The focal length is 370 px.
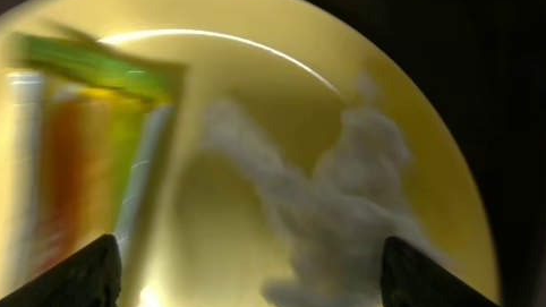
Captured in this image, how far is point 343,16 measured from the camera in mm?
125

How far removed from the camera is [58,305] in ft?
0.205

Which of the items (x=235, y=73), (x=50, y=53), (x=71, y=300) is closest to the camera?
(x=71, y=300)

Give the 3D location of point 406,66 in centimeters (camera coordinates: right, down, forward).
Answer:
(4.5, -3.0, 12.6)

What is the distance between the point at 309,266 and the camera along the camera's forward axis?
12.2cm

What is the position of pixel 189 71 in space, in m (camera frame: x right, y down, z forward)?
(-0.028, -0.027, 0.118)

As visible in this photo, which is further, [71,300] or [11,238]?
[11,238]

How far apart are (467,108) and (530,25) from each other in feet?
0.115

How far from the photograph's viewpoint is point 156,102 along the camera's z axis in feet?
0.372

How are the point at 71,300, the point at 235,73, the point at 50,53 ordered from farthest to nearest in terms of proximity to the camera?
the point at 235,73
the point at 50,53
the point at 71,300

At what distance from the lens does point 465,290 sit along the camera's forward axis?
0.066 m

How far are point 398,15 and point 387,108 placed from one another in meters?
0.034

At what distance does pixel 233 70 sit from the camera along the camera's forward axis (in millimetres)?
122

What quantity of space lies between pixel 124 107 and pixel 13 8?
2.51 inches

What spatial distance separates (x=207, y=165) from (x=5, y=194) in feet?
0.245

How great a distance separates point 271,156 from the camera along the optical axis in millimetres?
120

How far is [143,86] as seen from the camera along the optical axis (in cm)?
11.1

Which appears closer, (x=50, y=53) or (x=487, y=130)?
(x=50, y=53)

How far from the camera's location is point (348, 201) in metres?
0.122

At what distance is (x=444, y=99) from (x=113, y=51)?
0.360 feet

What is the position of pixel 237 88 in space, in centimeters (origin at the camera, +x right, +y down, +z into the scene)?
(-1.2, -2.2, 12.4)

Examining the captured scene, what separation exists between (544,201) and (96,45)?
0.498 ft

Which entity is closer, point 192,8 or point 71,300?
point 71,300
